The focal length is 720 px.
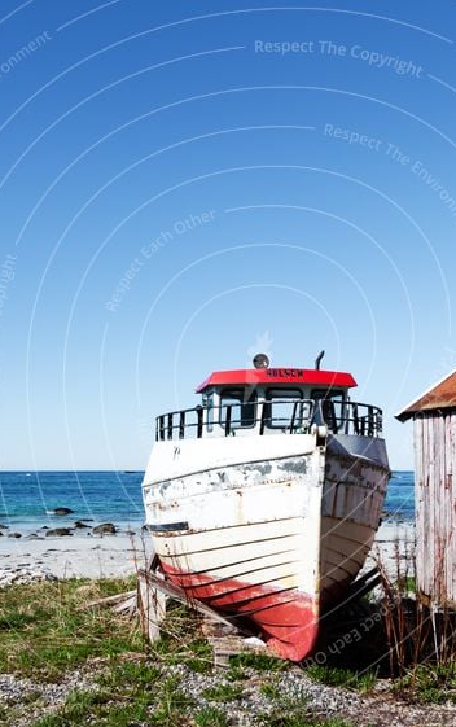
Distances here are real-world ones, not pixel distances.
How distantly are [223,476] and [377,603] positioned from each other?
15.7 feet

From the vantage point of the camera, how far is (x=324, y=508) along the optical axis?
33.3ft

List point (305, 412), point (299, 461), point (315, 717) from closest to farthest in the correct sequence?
point (315, 717) → point (299, 461) → point (305, 412)

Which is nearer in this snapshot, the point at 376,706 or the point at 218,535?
the point at 376,706

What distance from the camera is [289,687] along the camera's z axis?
9.59m

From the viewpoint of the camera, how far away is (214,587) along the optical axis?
12057mm

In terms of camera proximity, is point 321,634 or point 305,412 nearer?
point 321,634

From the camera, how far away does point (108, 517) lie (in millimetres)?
59849

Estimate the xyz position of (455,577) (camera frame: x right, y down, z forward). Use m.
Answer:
(4.92, 4.64, 15.25)

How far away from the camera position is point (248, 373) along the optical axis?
41.7 ft

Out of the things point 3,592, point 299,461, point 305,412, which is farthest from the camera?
point 3,592

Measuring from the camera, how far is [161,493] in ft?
43.3

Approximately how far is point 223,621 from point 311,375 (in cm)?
444

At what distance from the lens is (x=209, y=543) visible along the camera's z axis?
38.4 ft

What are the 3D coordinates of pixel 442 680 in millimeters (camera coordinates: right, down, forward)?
(3049, 4523, 9948)

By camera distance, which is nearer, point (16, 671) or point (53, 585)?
point (16, 671)

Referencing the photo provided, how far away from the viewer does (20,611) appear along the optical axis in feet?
50.0

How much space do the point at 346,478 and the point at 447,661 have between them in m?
3.14

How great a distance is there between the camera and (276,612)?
10850 mm

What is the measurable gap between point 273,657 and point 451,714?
10.1 feet

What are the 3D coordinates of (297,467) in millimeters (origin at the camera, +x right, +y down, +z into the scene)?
(992, 1493, 10244)

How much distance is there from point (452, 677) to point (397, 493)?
215 feet

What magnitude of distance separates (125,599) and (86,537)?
2864 cm
